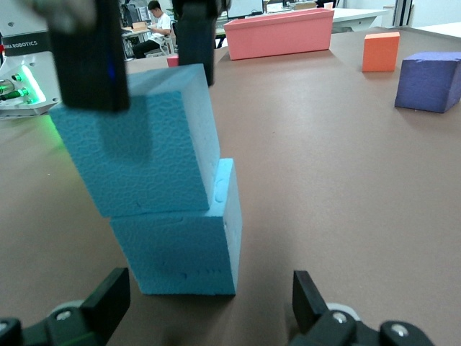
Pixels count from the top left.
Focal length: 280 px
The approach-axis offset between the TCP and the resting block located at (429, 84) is 20 cm.
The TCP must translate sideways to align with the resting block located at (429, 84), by 26 cm to the right.
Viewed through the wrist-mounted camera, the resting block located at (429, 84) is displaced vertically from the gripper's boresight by 15 cm up.
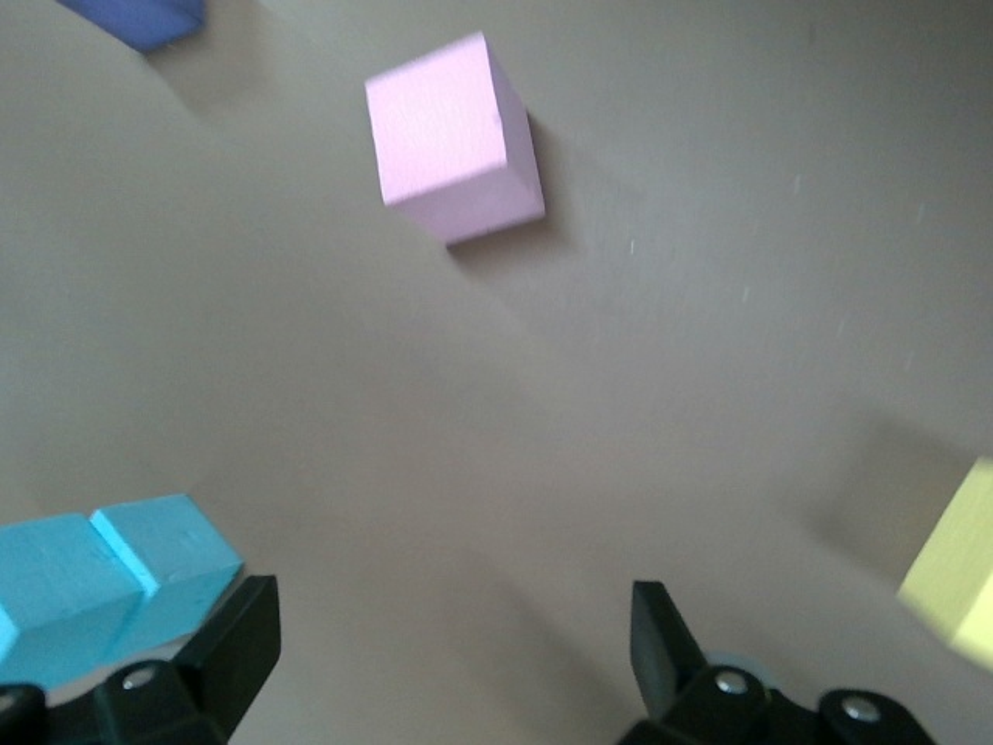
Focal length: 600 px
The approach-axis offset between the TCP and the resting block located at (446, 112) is 12 cm.
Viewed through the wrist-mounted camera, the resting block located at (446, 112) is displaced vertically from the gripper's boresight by 16 cm up.
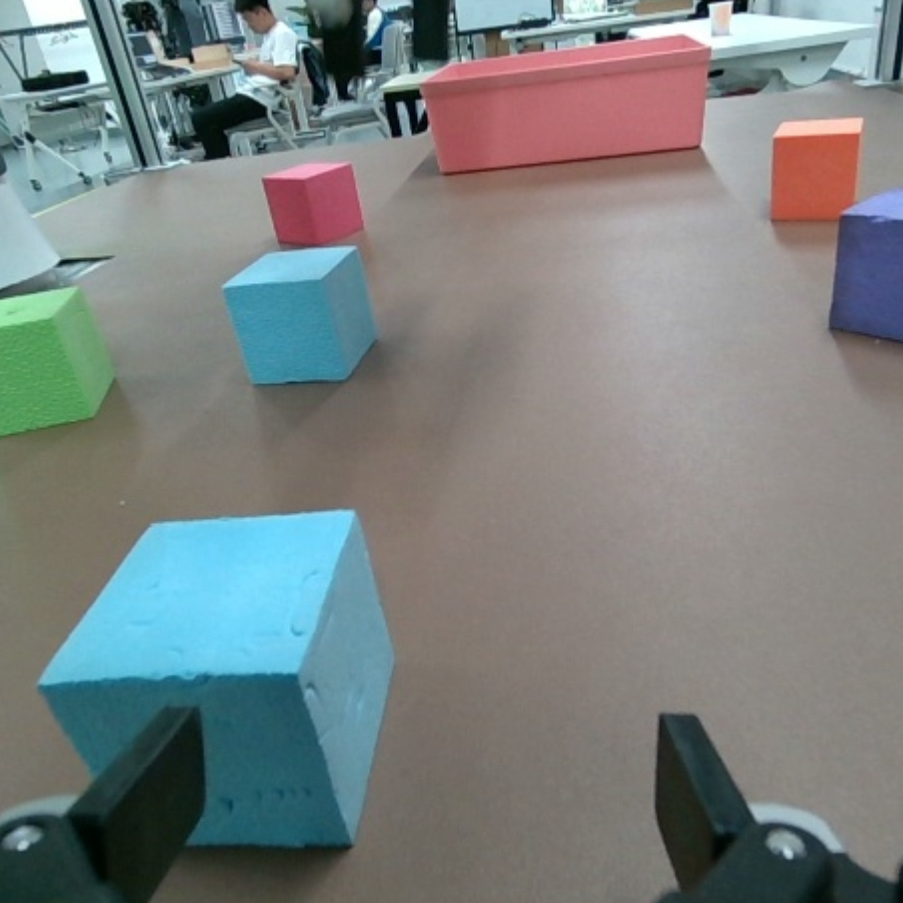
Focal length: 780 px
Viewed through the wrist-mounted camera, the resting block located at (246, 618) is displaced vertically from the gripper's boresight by 2 cm up.
